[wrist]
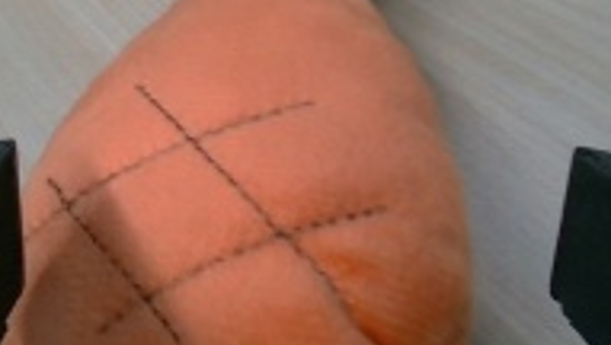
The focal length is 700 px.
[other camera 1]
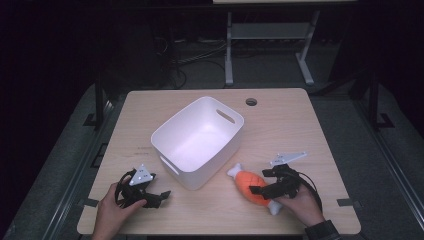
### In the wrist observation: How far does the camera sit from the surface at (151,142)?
That's 0.11 meters.

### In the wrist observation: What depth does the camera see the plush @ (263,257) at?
Roughly 0.10 meters from the viewpoint.

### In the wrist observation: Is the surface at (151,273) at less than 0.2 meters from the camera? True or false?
True

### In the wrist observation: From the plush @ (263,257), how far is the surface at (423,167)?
Looks like 0.03 meters.

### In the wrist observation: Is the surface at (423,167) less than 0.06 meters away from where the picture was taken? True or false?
False

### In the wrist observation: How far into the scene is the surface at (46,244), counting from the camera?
About 0.09 meters from the camera.

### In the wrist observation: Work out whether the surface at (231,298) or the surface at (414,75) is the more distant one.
The surface at (414,75) is the more distant one.

